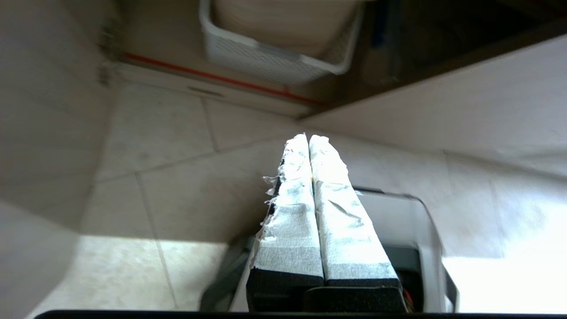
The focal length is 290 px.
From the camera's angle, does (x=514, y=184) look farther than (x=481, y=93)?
Yes

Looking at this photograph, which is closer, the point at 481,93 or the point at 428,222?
the point at 481,93

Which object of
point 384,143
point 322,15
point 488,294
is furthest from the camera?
point 488,294

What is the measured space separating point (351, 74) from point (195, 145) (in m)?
0.397

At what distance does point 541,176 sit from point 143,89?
1.445m

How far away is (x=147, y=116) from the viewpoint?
654mm

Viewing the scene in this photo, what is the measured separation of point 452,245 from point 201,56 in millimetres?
960

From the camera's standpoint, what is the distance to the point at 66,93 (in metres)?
0.376

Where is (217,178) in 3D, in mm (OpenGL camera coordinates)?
(-160, -37, -708)

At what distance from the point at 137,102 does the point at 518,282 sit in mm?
1421

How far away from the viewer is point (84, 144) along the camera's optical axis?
0.482m

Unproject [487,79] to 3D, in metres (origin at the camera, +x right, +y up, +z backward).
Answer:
(0.215, 0.089, -0.296)

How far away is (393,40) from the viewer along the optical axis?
0.526 m

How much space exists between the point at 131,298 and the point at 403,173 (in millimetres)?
809

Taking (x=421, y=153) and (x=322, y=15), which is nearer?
(x=322, y=15)

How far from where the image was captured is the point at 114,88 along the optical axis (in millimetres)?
563

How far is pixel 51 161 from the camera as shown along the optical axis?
383mm

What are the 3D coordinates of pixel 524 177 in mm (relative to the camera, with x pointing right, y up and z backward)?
(926, -50, -1078)

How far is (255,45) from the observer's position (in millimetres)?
460

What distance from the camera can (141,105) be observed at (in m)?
0.650

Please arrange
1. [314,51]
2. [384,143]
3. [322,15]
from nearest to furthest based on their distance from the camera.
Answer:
[322,15] → [314,51] → [384,143]

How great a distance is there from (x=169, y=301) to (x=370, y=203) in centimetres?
51.4

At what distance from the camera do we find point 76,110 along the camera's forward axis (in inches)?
16.59
